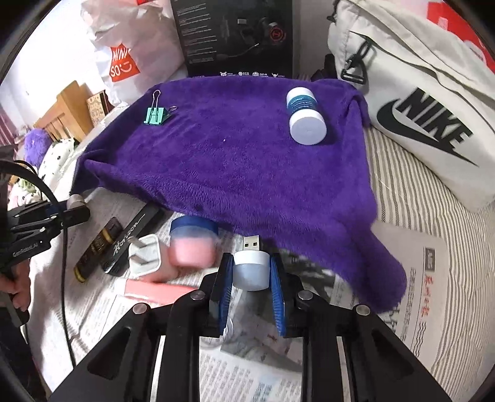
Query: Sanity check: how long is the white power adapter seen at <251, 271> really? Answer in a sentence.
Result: The longest side of the white power adapter seen at <251, 271> is approximately 1.4 in.
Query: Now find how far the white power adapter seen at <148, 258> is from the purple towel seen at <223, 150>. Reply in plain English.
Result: Straight-line distance, the purple towel seen at <223, 150> to the white power adapter seen at <148, 258>: 5.0 in.
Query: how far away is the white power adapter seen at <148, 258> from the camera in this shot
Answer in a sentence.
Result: Seen from the camera, the white power adapter seen at <148, 258> lies at a depth of 4.3 in.
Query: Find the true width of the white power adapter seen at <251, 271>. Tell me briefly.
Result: The white power adapter seen at <251, 271> measures 0.8 in across.
